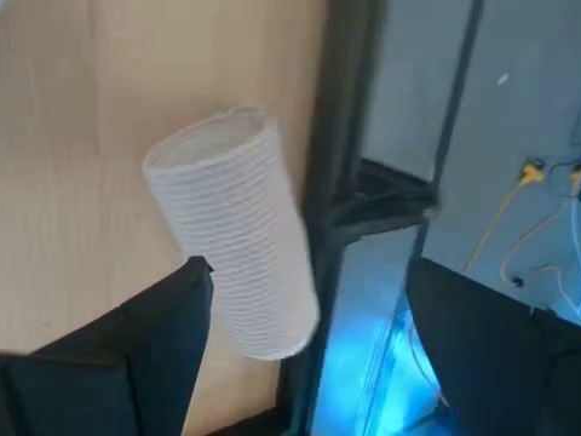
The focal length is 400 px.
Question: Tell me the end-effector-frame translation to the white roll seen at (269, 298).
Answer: Left 0.4 inches / down 1.3 inches / forward 1.8 inches.

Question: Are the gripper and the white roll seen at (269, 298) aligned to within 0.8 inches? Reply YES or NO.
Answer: NO.

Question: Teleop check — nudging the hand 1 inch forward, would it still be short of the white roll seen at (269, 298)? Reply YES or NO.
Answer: YES.

